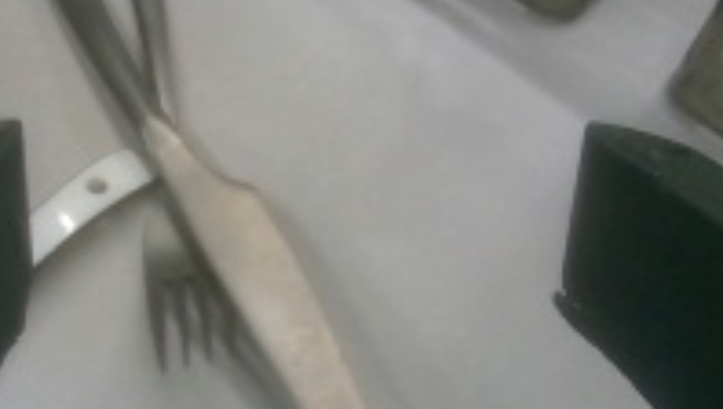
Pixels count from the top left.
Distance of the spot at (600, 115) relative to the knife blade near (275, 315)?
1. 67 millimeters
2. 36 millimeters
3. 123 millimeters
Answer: 3
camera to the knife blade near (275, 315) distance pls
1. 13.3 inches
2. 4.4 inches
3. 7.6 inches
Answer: 3
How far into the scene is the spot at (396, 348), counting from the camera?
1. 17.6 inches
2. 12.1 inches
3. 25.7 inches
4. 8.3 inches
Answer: 4
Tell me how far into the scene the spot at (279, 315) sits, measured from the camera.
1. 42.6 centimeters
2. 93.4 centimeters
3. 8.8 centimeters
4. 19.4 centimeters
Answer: 4
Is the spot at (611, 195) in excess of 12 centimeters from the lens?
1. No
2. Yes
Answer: 1
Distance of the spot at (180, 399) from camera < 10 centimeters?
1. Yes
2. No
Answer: 2
